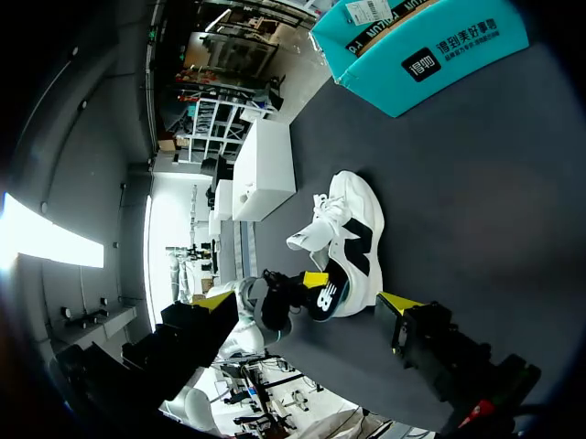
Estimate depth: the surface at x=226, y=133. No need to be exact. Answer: Around 12 feet
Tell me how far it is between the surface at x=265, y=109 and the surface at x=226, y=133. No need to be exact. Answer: Around 4 feet
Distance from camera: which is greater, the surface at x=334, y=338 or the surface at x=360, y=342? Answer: The surface at x=334, y=338
